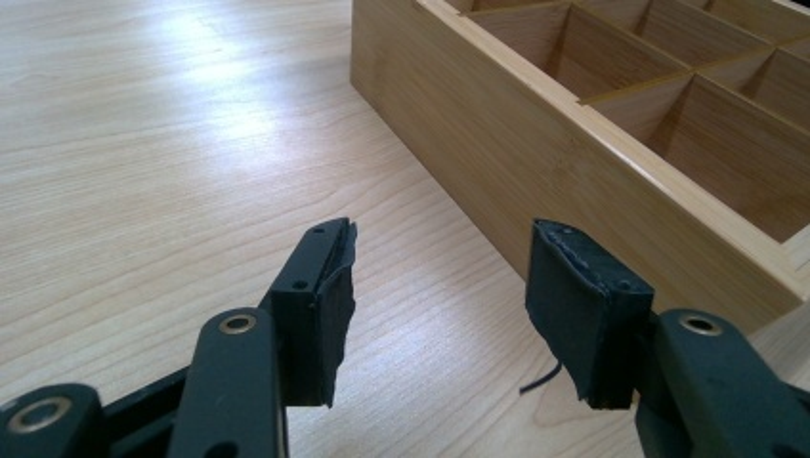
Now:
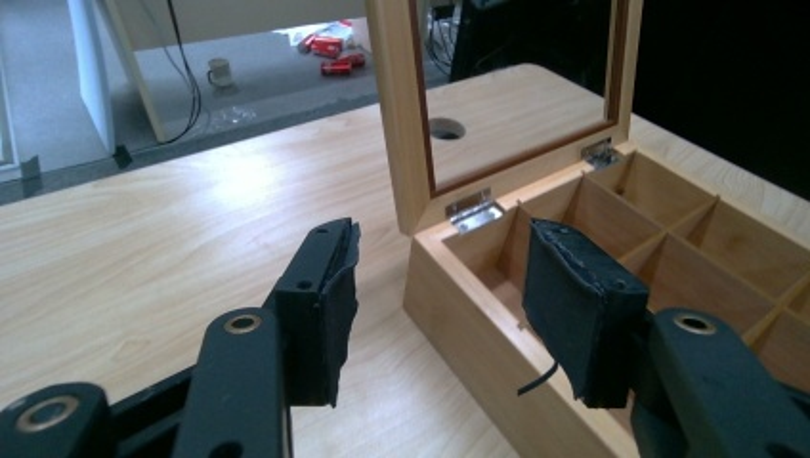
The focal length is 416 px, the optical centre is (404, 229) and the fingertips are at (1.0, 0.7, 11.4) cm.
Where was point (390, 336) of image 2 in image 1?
[330, 100]
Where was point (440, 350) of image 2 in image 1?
[383, 110]
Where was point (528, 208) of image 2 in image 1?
out of view
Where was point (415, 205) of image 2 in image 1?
out of view
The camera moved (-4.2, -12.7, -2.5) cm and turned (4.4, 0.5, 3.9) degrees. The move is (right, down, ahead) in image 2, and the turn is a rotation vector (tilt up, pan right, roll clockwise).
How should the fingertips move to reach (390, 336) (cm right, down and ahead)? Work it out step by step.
Same point in image 1: (330, 100)
Lens distortion: small
Without the rotation = (330, 100) rotated by (-4.4, -0.5, -3.9) degrees = (320, 139)
Disparity in y = 139 - 336 = -197 px
Pixels from centre = 139 - 229 = -90 px
Depth = (focal length · move down - pixels from centre · move ahead) / disparity = (416 · (-12.7) - (-90) · (-2.5)) / (-197) = (-5283.2 - 225) / (-197) = -5508.2 / (-197) = 28.0 cm
Right of the camera = (x - centre x) · depth / focal length = (390 - 404) · 28.0 / 416 = -0.9 cm
Down from the camera = (y - centre y) · depth / focal length = (336 - 229) · 28.0 / 416 = 7.2 cm
Offset = (right, down, depth) - fingertips = (-0.9, 7.2, 28.0) - (1.0, 0.7, 11.4) = (-1.9, 6.5, 16.6) cm
Between the fingers? no
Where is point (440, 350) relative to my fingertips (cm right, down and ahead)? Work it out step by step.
Same point in image 1: (383, 110)
Lens distortion: small
Without the rotation = (383, 110) rotated by (-4.4, -0.5, -3.9) degrees = (373, 146)
Disparity in y = 146 - 350 = -204 px
Pixels from centre = 146 - 229 = -83 px
Depth = (focal length · move down - pixels from centre · move ahead) / disparity = (416 · (-12.7) - (-83) · (-2.5)) / (-204) = (-5283.2 - 207.5) / (-204) = -5490.7 / (-204) = 26.9 cm
Right of the camera = (x - centre x) · depth / focal length = (440 - 404) · 26.9 / 416 = 2.3 cm
Down from the camera = (y - centre y) · depth / focal length = (350 - 229) · 26.9 / 416 = 7.8 cm
Offset = (right, down, depth) - fingertips = (2.3, 7.8, 26.9) - (1.0, 0.7, 11.4) = (1.3, 7.1, 15.5) cm
Between the fingers? no
